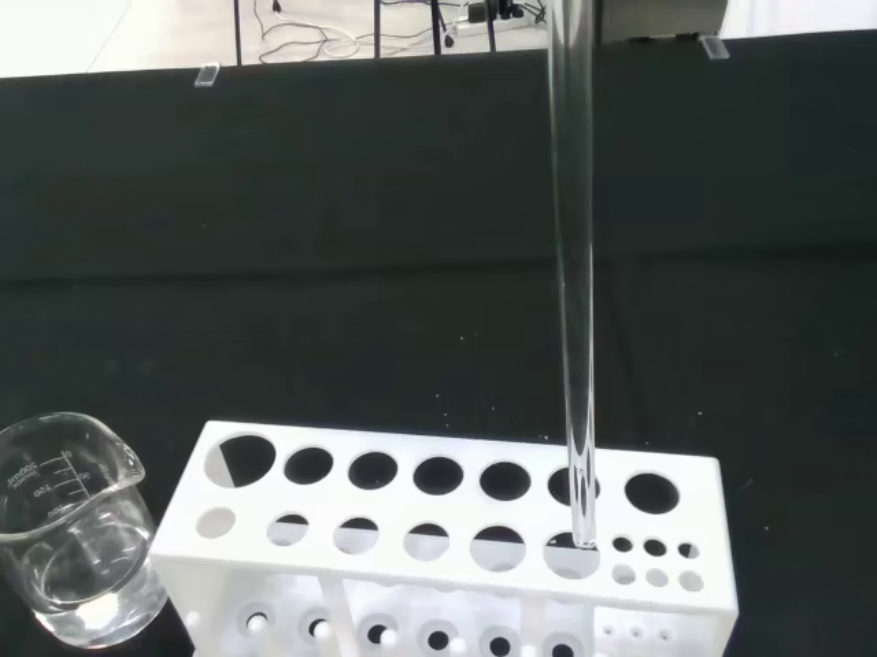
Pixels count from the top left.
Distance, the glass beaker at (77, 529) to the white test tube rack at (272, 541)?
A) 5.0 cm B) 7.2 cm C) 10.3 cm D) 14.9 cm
C
